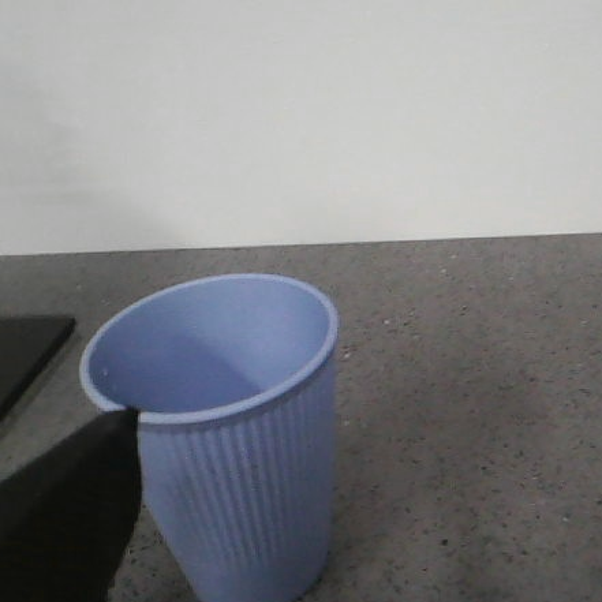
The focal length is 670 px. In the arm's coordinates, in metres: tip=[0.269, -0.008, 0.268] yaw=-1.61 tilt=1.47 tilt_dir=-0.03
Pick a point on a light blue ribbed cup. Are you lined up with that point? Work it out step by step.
Light blue ribbed cup: at (221, 359)
Spot straight below the gripper: below the picture
Offset right in the picture ~ -0.077 m
Offset up in the picture ~ 0.137 m
Picture right, in the arm's axes = (cos(yaw), sin(yaw)) = (cos(-1.61), sin(-1.61)) = (-0.039, -0.999)
Picture up, in the arm's axes = (-sin(yaw), cos(yaw)) = (0.999, -0.039)
Move = offset right * picture right + offset up * picture up = -0.077 * (-0.039, -0.999) + 0.137 * (0.999, -0.039) = (0.140, 0.072) m
New position = tip + move = (0.269, -0.008) + (0.140, 0.072) = (0.409, 0.064) m
Distance to move = sqrt(0.140**2 + 0.072**2) = 0.157 m
Lined up (within 0.02 m)? 0.157 >= 0.02, so no
